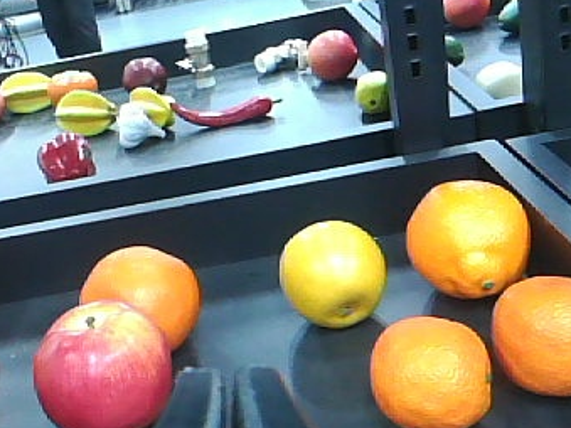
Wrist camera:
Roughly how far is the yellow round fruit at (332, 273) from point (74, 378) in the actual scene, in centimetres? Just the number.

21.2

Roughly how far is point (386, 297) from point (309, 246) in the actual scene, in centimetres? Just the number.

9.9

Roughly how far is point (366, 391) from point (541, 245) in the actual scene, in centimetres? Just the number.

18.6

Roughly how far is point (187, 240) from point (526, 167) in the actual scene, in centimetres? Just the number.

32.0

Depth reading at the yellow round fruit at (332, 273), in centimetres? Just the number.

64.9

